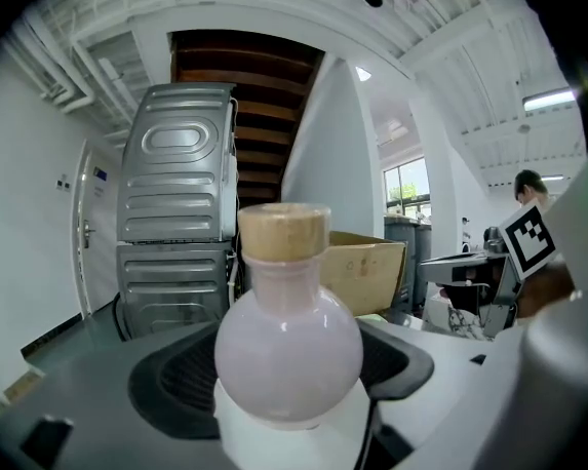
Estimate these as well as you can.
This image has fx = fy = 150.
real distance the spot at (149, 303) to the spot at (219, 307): 31.4 centimetres.
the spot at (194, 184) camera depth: 55.8 centimetres.
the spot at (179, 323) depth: 51.4 centimetres.
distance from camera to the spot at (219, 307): 58.7 centimetres.
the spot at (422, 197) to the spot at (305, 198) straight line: 417.0 centimetres.
